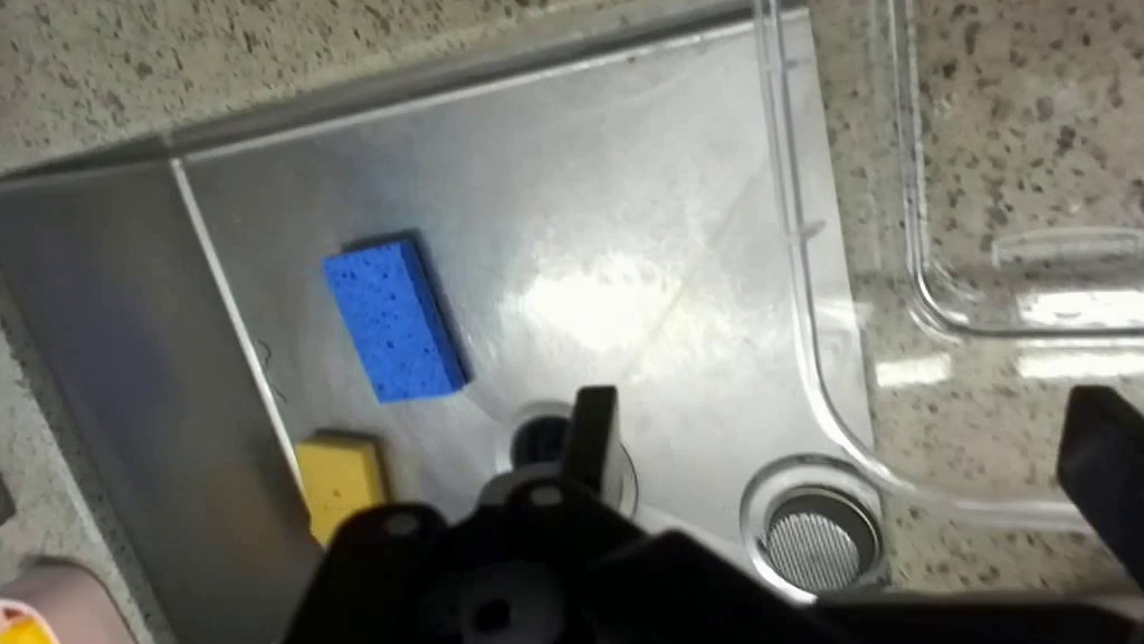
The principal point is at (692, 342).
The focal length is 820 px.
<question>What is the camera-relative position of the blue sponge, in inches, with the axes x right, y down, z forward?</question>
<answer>(-8.4, -1.6, 21.9)</answer>
